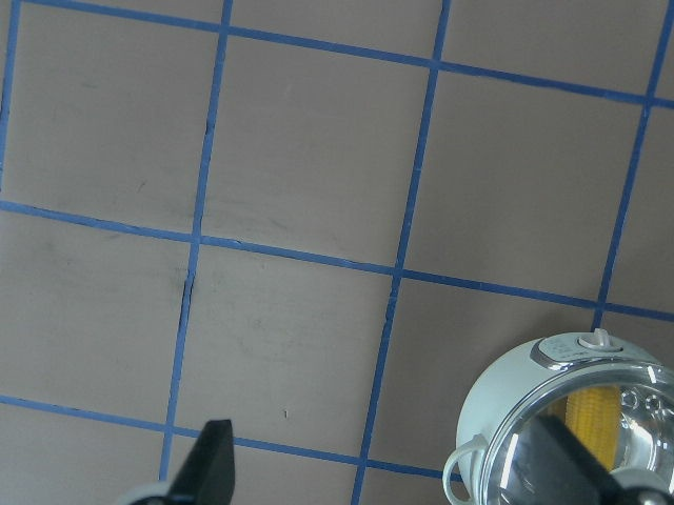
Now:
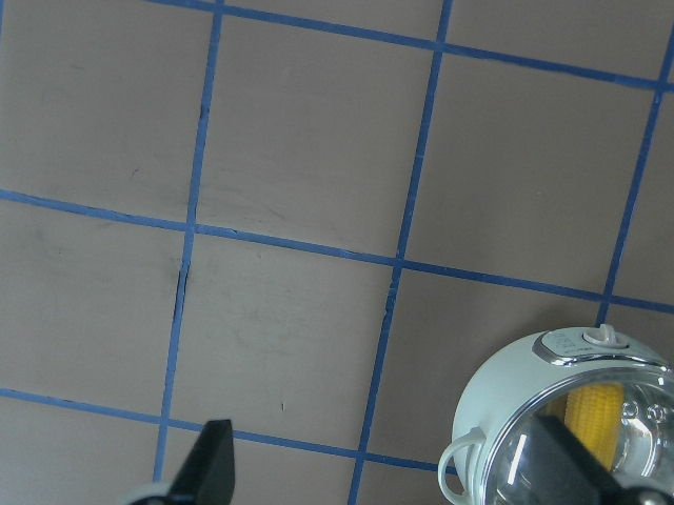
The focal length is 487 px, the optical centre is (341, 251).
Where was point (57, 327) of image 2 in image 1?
[65, 337]
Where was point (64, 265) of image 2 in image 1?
[73, 276]
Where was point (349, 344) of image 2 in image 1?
[350, 352]
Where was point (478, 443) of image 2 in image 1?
[481, 449]
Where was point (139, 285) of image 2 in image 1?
[146, 295]
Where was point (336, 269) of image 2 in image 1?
[337, 279]
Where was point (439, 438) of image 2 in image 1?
[441, 444]
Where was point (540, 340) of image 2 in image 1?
[537, 346]
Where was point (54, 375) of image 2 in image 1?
[61, 384]
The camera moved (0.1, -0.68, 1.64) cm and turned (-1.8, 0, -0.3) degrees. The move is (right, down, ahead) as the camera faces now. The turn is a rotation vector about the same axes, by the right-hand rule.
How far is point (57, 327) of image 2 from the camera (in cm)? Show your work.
Same point in image 1: (65, 337)
Lens distortion: small
With the camera's turn undone = (65, 337) rotated by (1.8, 0, 0.3) degrees = (66, 320)
Shift in x = 66 − 57 = 9 px, too small to triangulate
Depth ≈ 57.2 cm
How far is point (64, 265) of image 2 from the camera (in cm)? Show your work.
Same point in image 1: (73, 276)
Lens distortion: small
With the camera's turn undone = (73, 276) rotated by (1.8, 0, 0.3) degrees = (73, 259)
Shift in x = 73 − 64 = 9 px, too small to triangulate
Depth ≈ 56.2 cm
